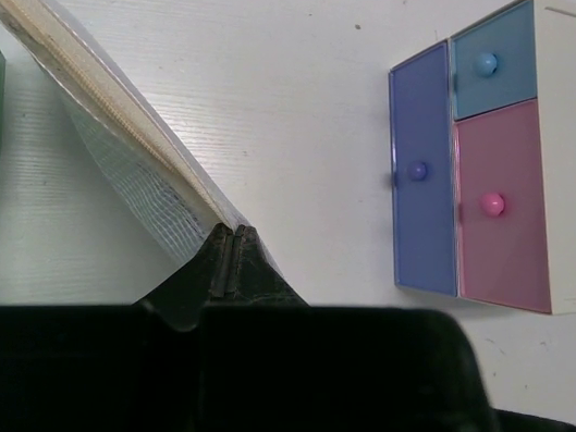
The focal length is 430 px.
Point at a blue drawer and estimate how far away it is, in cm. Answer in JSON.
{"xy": [420, 118], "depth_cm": 40.8}
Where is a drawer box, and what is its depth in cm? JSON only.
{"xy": [525, 134], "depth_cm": 30.8}
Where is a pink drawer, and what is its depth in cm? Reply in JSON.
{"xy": [503, 255], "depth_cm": 31.9}
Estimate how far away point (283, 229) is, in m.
0.391
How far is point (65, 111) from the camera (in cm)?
33.5
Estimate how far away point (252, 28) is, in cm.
40.0
